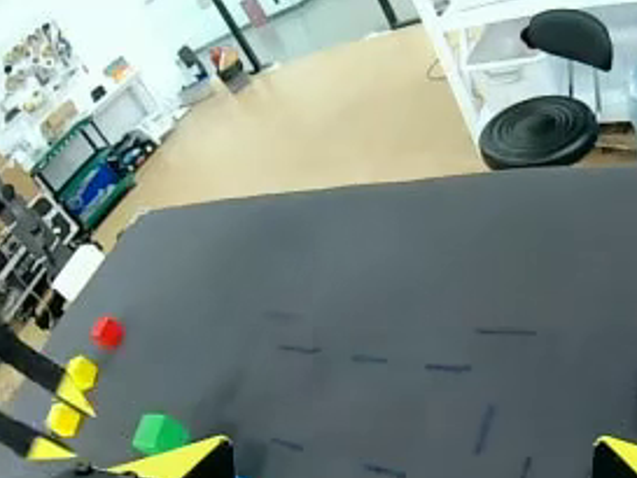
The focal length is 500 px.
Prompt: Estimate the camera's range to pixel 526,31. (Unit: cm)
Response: Around 119.9 centimetres.

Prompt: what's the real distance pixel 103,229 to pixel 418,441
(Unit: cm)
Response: Around 362.9 centimetres.

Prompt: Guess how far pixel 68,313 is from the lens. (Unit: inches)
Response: Around 31.4 inches.

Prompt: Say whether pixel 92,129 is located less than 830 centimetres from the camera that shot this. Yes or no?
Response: Yes.

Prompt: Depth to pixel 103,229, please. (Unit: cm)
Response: Around 349.5 centimetres.

